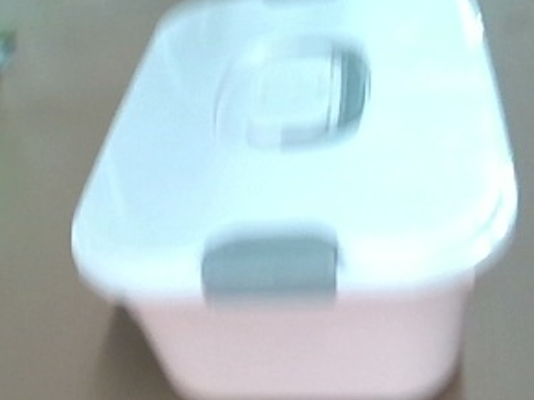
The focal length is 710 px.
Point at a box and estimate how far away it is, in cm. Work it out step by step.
Pixel: (300, 200)
Opposite edges: (73, 217), (514, 181)
Size in the image = sqrt((514 - 73)**2 + (217 - 181)**2) = 442 px
Physical size ~ 23.4 cm
Depth = focal length * physical size / size in the image = 710 * 23.4 / 442 = 37.6 cm
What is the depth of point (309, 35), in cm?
48.8
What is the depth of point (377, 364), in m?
0.420
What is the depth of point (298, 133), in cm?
41.6
